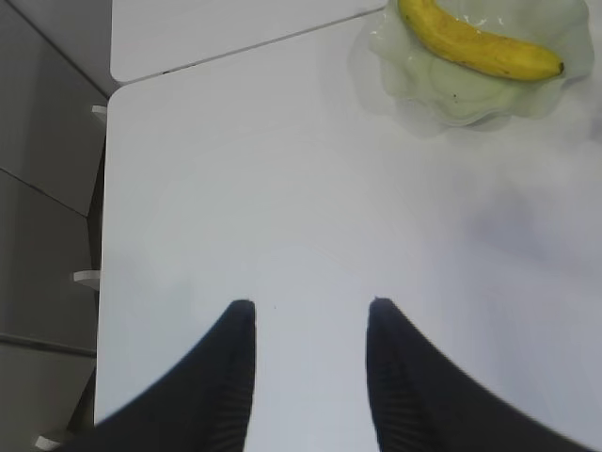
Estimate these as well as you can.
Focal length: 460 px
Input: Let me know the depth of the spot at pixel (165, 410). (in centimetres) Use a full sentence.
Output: From the lens, the spot at pixel (165, 410) is about 7.2 centimetres away.
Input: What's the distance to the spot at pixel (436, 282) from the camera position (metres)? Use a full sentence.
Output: The spot at pixel (436, 282) lies at roughly 0.443 metres from the camera.
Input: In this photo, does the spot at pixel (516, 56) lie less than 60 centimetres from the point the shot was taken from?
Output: yes
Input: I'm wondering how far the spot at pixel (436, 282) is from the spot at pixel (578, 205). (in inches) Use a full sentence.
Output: The spot at pixel (436, 282) lies at a distance from the spot at pixel (578, 205) of about 5.9 inches.
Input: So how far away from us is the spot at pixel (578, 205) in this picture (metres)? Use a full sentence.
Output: From the lens, the spot at pixel (578, 205) is about 0.440 metres away.
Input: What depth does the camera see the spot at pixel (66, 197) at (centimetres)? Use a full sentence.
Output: The estimated depth of the spot at pixel (66, 197) from the camera is 132.6 centimetres.
